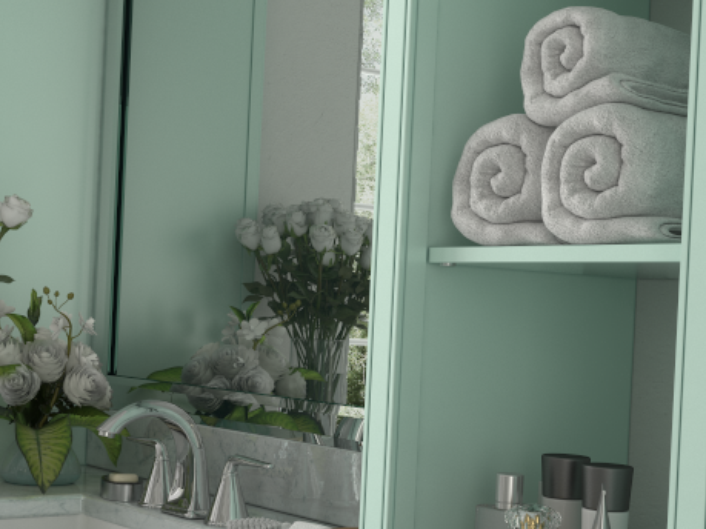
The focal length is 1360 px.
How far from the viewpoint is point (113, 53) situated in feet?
9.92

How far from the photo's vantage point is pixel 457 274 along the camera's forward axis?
1.69 m

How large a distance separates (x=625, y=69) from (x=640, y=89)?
0.09 ft

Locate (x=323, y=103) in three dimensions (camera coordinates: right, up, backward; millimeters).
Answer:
(-54, 288, -2463)

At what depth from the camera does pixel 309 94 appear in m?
2.50

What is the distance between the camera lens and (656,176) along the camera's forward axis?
1447mm

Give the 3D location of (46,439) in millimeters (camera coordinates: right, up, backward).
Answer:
(-583, -332, -2550)

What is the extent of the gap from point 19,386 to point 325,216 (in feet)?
2.26

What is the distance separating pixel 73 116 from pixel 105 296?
41 centimetres

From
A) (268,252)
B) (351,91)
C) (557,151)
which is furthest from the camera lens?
(268,252)

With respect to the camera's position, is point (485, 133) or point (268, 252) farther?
point (268, 252)

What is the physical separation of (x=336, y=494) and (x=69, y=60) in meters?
1.23

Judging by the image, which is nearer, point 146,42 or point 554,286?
point 554,286

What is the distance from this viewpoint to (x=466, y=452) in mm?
1705

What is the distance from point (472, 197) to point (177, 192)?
4.36 ft

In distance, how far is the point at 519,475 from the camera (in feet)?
5.24

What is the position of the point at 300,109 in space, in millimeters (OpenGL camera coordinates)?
(-97, 283, -2513)

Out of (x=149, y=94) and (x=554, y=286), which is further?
(x=149, y=94)

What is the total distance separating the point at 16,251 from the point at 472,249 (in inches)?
62.3

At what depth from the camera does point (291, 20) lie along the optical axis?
255cm

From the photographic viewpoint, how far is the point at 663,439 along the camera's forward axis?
73.3 inches

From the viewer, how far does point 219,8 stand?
2737mm

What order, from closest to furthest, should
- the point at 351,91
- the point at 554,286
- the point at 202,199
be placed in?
the point at 554,286, the point at 351,91, the point at 202,199
